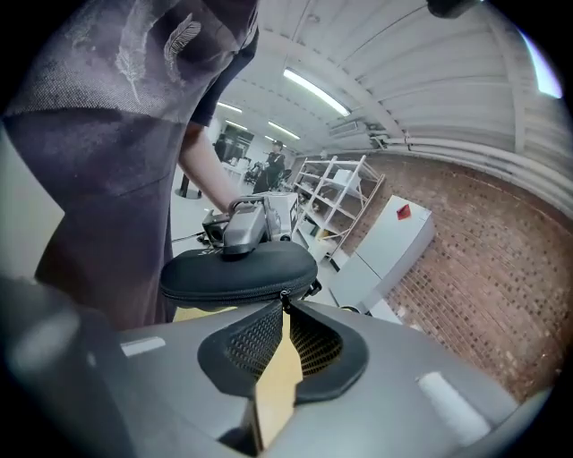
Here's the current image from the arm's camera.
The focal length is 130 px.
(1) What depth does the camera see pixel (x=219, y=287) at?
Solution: 8.6 centimetres.
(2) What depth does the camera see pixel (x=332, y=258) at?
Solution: 266.0 centimetres.
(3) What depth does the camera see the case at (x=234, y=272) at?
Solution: 9.0 centimetres.
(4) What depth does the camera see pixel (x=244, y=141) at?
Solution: 473.7 centimetres.
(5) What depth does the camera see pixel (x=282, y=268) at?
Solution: 9.4 centimetres.
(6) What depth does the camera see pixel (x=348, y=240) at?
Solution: 247.4 centimetres.
